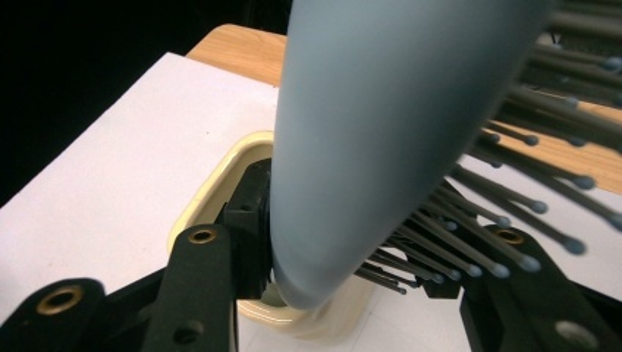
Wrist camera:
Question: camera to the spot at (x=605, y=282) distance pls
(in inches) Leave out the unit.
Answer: 7

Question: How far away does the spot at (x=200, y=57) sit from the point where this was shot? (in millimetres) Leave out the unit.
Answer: 449

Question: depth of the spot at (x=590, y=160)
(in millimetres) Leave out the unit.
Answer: 248

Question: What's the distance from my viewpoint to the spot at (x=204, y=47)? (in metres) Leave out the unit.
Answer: 0.46

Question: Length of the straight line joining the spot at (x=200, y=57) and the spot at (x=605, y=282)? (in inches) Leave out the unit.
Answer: 19

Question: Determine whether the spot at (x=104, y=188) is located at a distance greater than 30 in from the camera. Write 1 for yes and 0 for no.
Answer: 0

